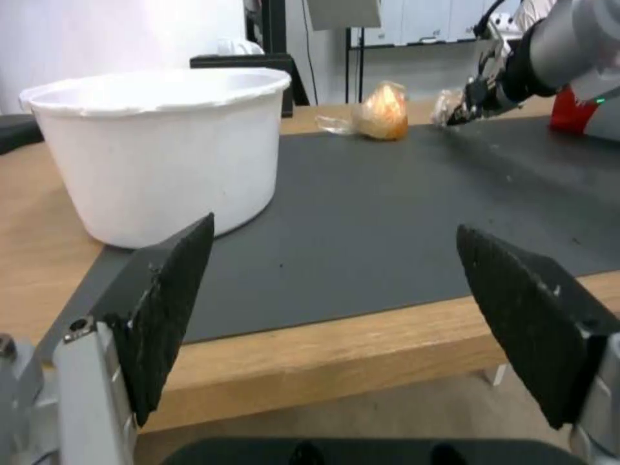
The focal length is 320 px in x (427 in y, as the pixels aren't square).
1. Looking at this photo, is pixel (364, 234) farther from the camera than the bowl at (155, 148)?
Yes.
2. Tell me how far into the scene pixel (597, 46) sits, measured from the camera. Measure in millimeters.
288 millimeters.
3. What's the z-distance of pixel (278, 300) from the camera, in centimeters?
20.8 centimeters.
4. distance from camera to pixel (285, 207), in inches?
12.4 inches.
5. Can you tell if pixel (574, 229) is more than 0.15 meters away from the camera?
Yes.
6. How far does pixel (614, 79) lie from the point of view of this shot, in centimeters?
30.0 centimeters.
